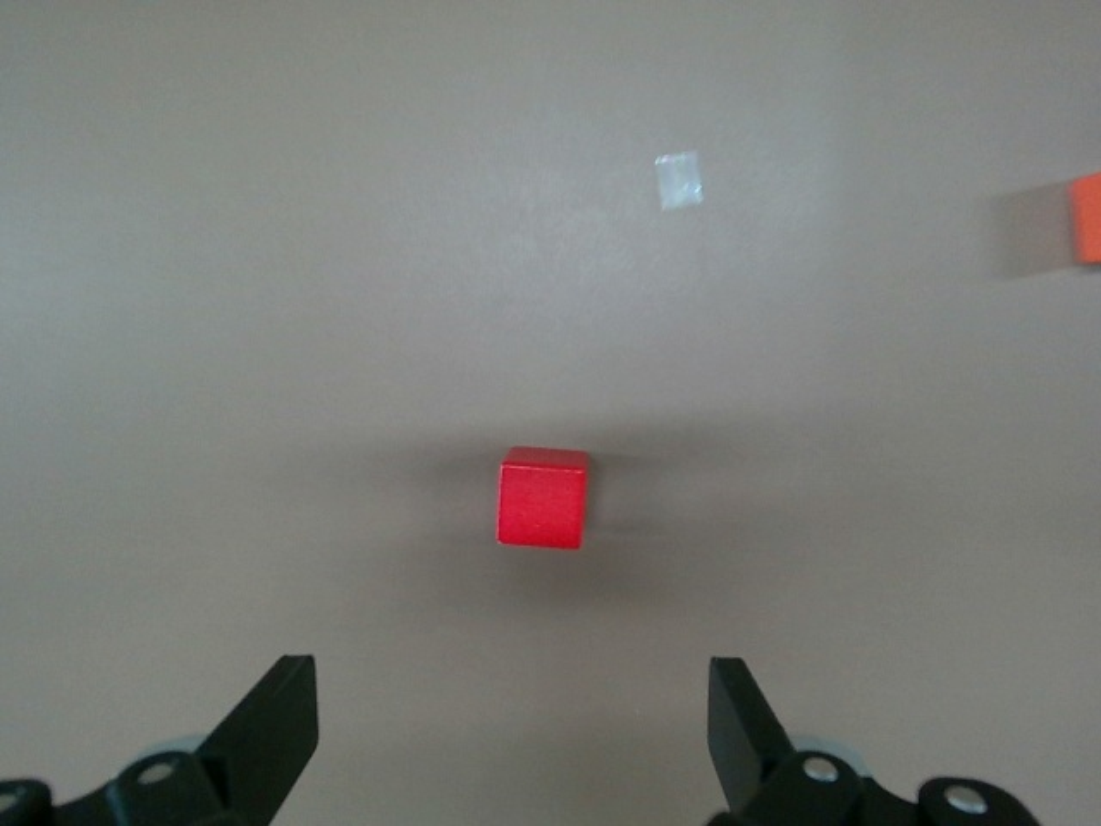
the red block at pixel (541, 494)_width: 4.7 cm
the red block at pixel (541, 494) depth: 37.3 cm
